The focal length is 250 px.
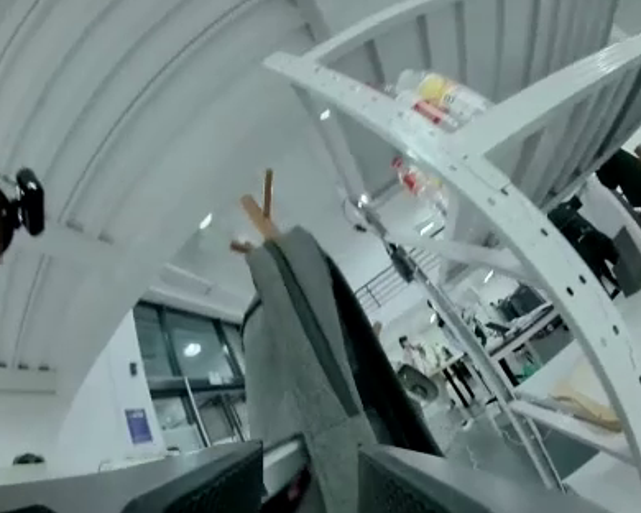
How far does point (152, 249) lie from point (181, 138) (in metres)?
0.74

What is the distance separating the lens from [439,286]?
721 millimetres

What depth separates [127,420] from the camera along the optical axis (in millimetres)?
2011

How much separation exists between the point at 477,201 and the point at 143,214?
67.77 inches

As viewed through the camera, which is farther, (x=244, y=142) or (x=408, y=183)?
(x=244, y=142)

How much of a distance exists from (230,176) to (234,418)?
3.97 metres

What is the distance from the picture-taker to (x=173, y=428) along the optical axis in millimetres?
2634

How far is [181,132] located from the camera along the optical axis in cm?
126.6

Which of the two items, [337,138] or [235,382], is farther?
[235,382]

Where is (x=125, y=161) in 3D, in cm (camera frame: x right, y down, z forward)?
(-106.7, -57.9, 118.2)

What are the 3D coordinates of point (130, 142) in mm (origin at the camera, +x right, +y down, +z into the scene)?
(-1003, -667, 1140)

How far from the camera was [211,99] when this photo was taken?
1.24 m

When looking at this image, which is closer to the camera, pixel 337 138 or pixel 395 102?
pixel 395 102

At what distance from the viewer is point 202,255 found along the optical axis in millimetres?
3622

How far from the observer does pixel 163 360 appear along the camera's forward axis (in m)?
3.33

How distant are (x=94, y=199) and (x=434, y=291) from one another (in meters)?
1.79

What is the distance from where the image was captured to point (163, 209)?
1430 millimetres

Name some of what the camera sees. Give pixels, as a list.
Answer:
- bag [311, 367]
